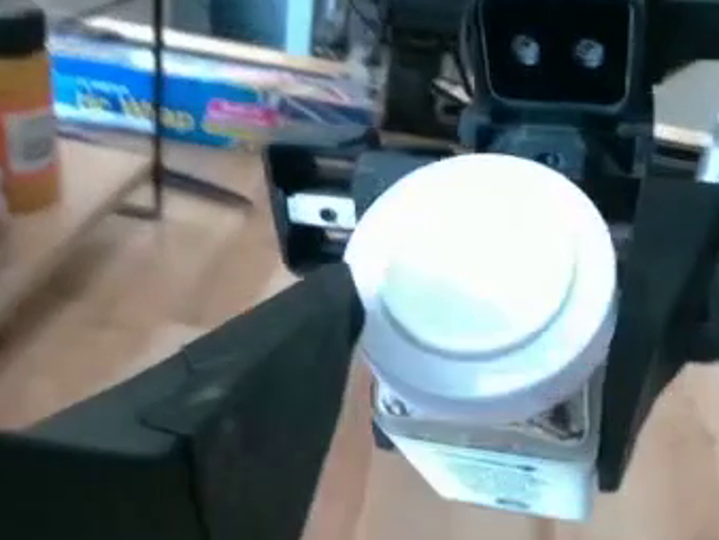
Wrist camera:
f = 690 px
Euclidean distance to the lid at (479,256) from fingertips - 11 millimetres
